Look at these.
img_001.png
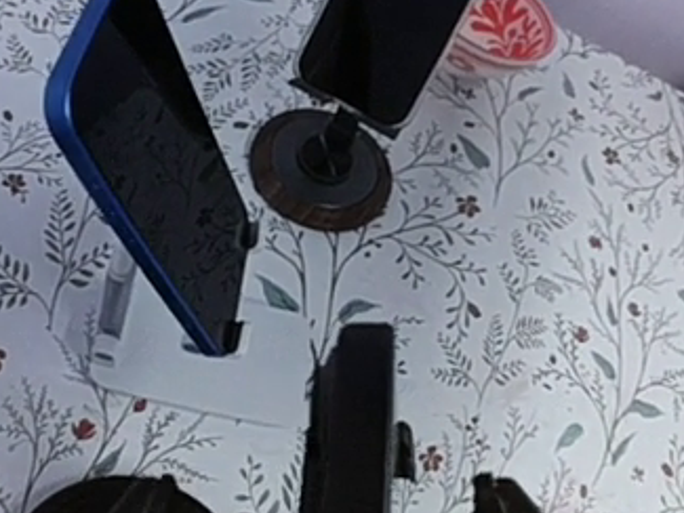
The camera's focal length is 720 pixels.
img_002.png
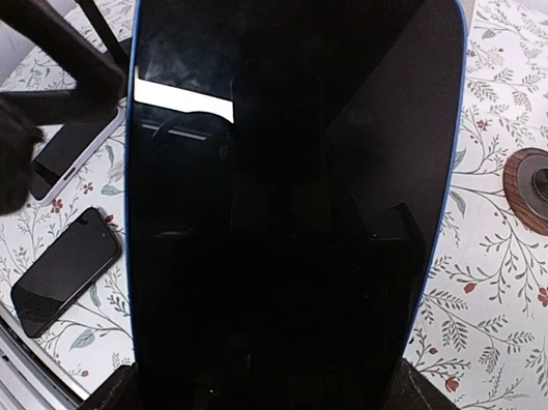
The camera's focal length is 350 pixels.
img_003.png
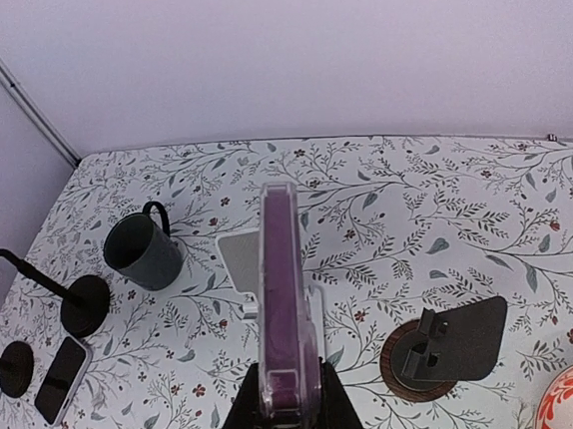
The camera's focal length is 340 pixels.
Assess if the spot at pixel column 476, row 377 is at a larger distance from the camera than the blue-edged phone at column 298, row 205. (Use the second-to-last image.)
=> Yes.
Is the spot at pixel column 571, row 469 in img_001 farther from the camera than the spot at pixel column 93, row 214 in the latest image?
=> No.
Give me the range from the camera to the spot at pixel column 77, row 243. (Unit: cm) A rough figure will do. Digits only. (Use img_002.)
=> 32
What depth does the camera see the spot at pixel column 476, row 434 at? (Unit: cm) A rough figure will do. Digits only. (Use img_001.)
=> 40
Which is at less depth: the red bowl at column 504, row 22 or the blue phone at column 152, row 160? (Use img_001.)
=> blue phone
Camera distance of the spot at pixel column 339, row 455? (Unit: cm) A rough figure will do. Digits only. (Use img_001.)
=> 9
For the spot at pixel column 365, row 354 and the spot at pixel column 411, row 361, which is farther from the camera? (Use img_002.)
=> spot at pixel column 411, row 361
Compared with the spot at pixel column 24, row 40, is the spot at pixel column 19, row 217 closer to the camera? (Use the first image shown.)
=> Yes.
